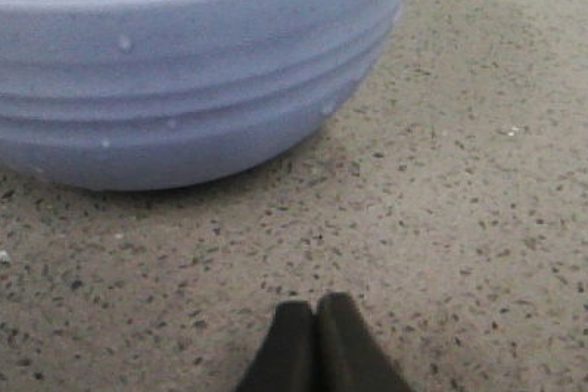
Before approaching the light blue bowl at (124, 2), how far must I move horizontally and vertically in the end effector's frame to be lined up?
Left: 1.3 inches; up: 2.1 inches.

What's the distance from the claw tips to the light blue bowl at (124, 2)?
2.6 inches.

